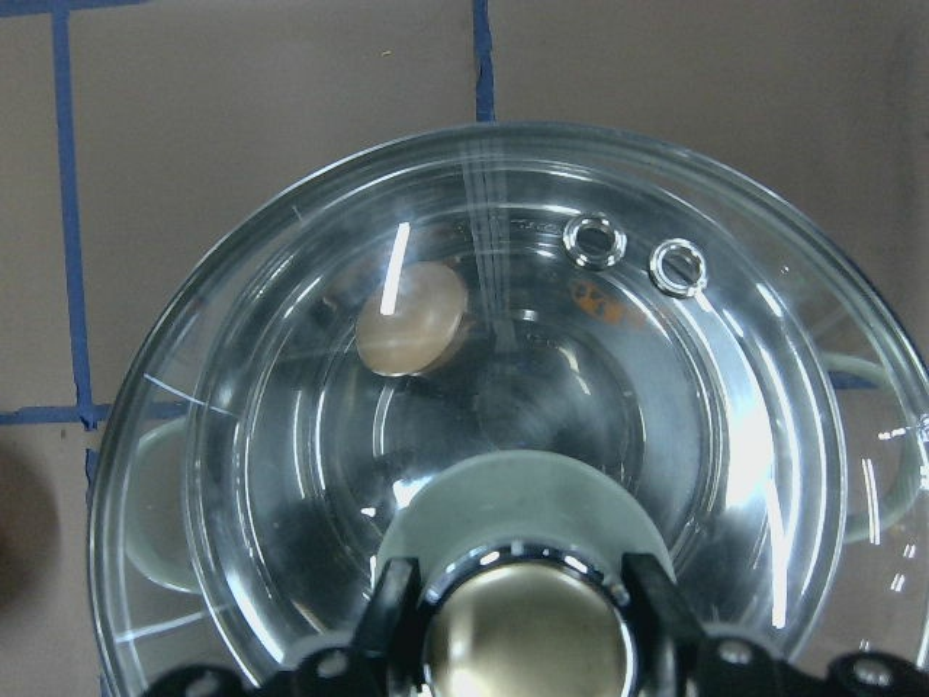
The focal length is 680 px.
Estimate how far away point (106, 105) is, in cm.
38.8
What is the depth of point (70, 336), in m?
0.40
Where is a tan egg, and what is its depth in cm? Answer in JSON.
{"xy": [404, 330], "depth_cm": 28.6}
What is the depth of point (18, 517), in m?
0.40
